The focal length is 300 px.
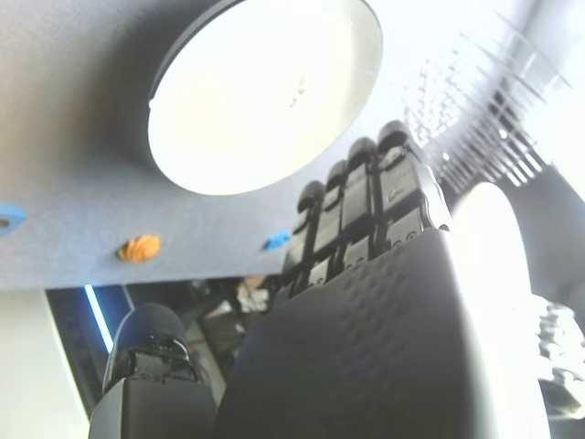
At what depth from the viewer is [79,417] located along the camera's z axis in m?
0.436

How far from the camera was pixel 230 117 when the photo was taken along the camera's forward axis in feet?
0.783

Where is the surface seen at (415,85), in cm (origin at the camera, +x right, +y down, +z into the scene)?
(12.2, -17.7, 35.9)

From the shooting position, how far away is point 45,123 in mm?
164

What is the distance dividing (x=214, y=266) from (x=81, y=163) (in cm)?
32.0

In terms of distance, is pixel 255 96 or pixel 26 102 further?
pixel 255 96

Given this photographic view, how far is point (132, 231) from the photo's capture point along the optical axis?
29.8cm

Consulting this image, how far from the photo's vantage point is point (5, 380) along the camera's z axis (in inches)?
16.37

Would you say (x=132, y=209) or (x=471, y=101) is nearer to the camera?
(x=132, y=209)

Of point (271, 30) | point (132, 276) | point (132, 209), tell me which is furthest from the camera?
point (132, 276)

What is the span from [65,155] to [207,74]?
104 millimetres

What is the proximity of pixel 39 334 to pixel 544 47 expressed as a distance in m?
0.843

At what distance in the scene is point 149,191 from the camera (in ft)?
0.861

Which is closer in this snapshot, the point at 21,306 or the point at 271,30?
the point at 271,30

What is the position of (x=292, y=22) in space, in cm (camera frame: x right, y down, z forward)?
(-1.4, -14.0, 19.8)

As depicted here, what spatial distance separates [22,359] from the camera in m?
0.438

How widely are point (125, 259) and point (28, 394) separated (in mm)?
313

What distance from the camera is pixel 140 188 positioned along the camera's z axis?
25.2 cm

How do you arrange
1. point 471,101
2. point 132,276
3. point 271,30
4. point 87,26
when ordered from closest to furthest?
1. point 87,26
2. point 271,30
3. point 132,276
4. point 471,101

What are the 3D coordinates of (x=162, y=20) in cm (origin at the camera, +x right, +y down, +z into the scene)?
(-7.9, -11.1, 15.5)

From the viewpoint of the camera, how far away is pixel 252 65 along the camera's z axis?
8.31 inches

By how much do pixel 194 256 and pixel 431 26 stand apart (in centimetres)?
39.0

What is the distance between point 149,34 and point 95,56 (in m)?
0.029
